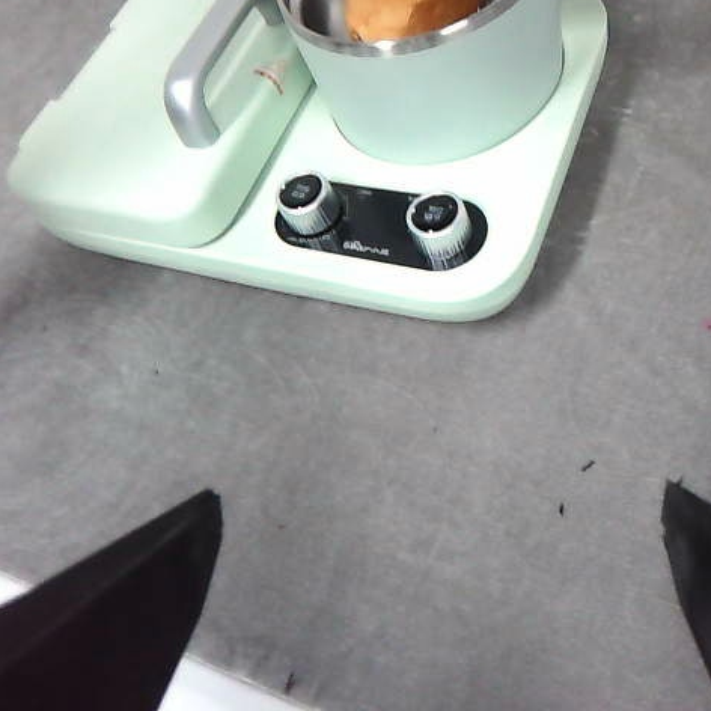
How far are the pincers' tips from the steamer at (437, 86) in meters?

0.289m.

